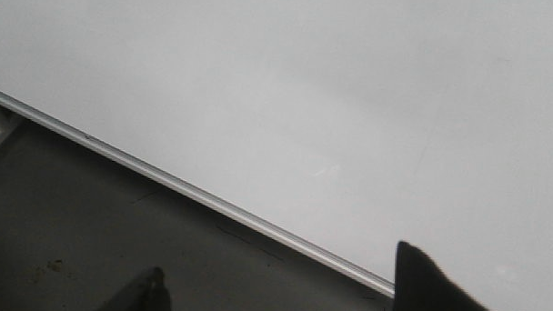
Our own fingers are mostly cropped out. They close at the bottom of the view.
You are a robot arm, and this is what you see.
<question>How much do the fingers need to go left or right to get in line with the whiteboard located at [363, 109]? Reply in plain English.</question>
<answer>Seen from the wrist camera, the whiteboard is offset from the fingertips by 8 centimeters to the right.</answer>
<question>By how much should the gripper move forward to bring its tips level with the whiteboard? Reply in plain English.</question>
<answer>The forward offset of the whiteboard from the gripper's fingertips along the gripper's pointing direction is 30 centimeters.</answer>
